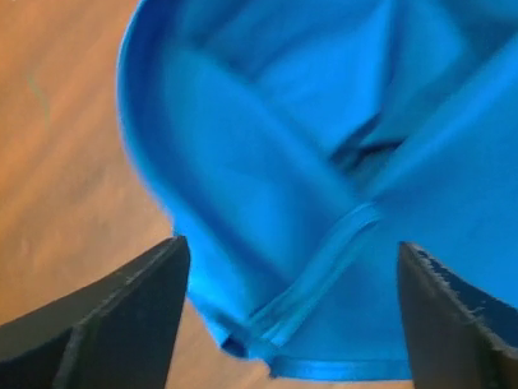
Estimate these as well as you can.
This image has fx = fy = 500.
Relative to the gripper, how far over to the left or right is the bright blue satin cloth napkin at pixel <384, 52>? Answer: right 3.9 centimeters
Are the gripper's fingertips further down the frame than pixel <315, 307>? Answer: no
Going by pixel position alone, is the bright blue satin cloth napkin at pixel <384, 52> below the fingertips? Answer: no
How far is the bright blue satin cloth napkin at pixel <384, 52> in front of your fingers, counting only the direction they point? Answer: 10.8 centimeters
